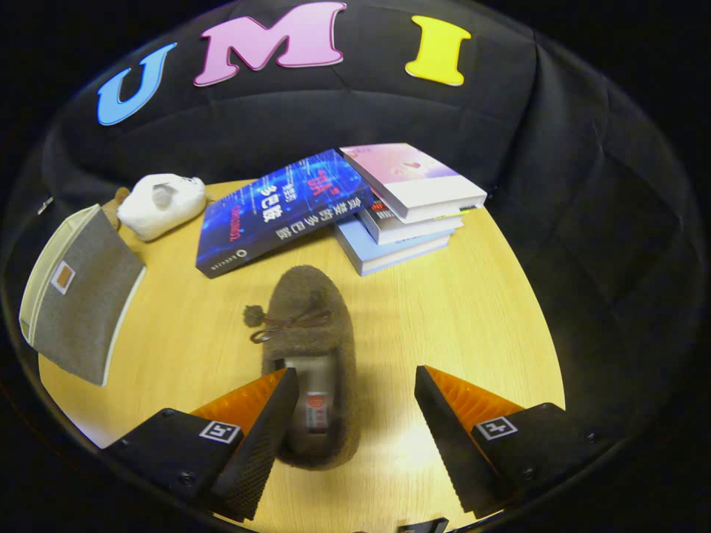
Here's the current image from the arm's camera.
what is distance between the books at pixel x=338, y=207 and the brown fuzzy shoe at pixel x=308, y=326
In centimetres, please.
About 18.7 centimetres, straight-line.
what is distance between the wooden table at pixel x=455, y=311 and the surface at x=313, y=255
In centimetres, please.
About 22.2 centimetres, straight-line.
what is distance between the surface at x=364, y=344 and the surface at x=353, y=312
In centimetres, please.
About 5.1 centimetres, straight-line.
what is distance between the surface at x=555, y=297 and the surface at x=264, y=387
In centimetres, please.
About 78.9 centimetres, straight-line.
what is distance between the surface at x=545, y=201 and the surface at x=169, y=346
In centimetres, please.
About 91.1 centimetres, straight-line.
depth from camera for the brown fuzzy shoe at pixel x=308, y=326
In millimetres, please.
The brown fuzzy shoe at pixel x=308, y=326 sits about 202 millimetres away.
